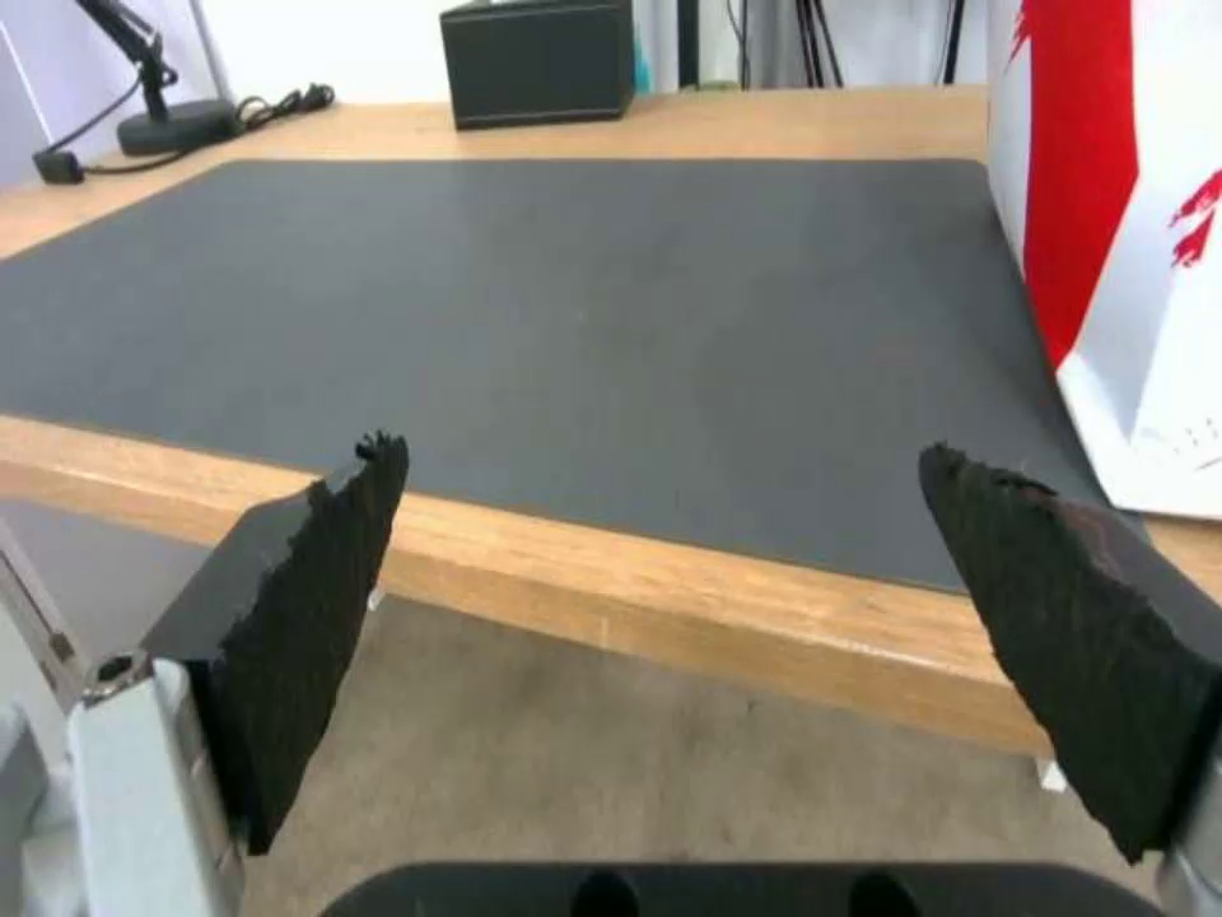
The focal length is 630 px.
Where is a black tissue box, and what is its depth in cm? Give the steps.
Position in the image: (537, 57)
Opposite edges: (448, 67), (633, 53)
Apparent size = √((633 - 448)² + (67 - 53)²) = 186 px
Physical size ≈ 21.1 cm
Depth = focal length × physical size / apparent size = 630 × 21.1 / 186 = 71.5 cm
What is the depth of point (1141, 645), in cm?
8.0
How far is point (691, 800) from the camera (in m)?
1.034
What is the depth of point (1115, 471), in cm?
23.9
